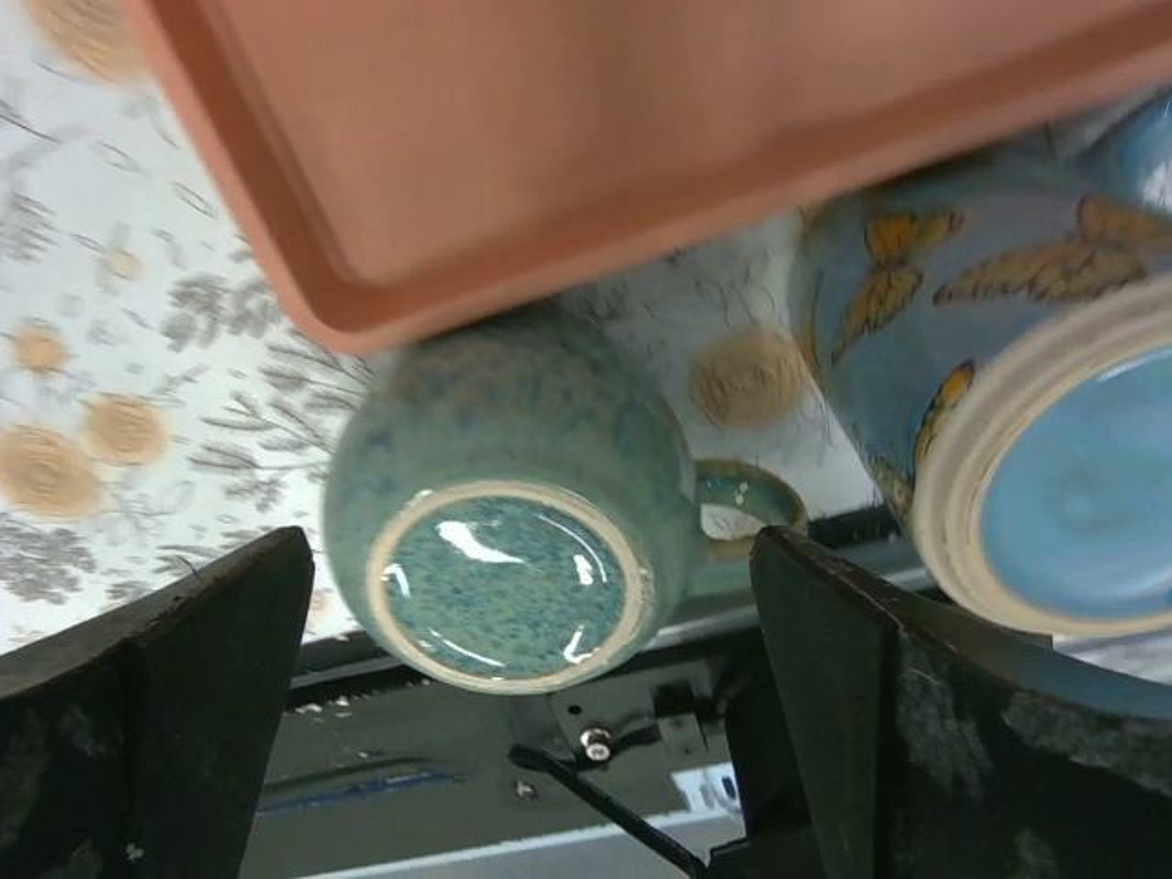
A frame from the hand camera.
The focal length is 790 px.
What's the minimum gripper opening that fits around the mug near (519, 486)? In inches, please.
Around 3.8 in, I'd say.
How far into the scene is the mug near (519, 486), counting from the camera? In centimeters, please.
The mug near (519, 486) sits about 18.6 cm away.
